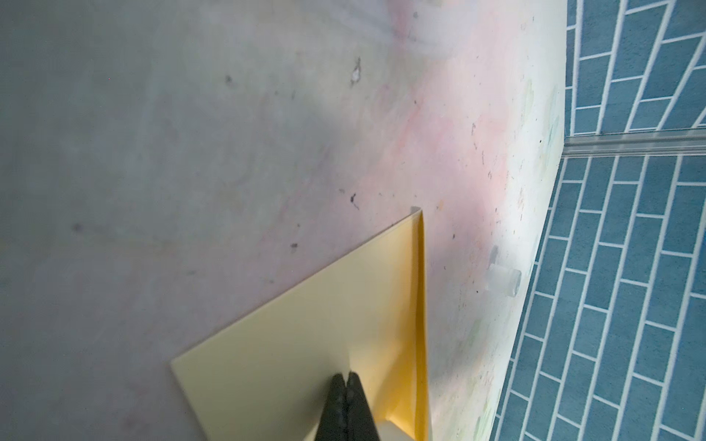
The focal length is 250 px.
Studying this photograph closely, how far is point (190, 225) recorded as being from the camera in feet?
0.17

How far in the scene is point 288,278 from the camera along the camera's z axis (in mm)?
73

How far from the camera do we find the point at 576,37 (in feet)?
1.20

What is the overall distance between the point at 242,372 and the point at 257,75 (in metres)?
0.07

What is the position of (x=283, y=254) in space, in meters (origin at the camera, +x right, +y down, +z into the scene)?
(-0.017, 0.004, 0.070)

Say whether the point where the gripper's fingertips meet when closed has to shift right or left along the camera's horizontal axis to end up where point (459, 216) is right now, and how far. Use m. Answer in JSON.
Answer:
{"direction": "right", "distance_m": 0.078}

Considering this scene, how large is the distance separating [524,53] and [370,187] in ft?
0.73

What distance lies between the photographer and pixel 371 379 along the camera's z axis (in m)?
0.12

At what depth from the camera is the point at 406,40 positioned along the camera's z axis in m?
0.09

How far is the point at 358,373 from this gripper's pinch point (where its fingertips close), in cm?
1.4

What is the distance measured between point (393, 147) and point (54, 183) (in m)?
0.09

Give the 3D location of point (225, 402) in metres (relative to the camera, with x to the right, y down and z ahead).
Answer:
(-0.031, 0.039, 0.065)

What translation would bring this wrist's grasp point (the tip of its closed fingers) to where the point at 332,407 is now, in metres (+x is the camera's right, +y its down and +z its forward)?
(-0.002, -0.004, -0.020)

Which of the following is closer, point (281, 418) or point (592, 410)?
point (281, 418)

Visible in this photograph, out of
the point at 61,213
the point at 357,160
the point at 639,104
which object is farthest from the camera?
the point at 639,104

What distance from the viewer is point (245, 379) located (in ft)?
0.22

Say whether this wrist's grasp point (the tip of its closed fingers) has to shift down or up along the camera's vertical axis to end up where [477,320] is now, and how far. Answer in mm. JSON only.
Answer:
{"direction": "down", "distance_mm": 25}

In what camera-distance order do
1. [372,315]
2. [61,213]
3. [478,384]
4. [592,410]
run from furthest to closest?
1. [592,410]
2. [478,384]
3. [372,315]
4. [61,213]

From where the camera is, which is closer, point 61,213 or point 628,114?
point 61,213

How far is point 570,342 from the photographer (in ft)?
1.70

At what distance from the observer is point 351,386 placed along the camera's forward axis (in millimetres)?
84

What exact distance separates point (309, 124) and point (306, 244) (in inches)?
1.27

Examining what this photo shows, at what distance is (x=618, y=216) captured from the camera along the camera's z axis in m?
0.51

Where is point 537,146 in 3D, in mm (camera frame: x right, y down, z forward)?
(249, -114, 317)

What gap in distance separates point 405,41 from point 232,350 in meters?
0.11

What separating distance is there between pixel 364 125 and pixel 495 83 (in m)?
0.14

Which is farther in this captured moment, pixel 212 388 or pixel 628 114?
pixel 628 114
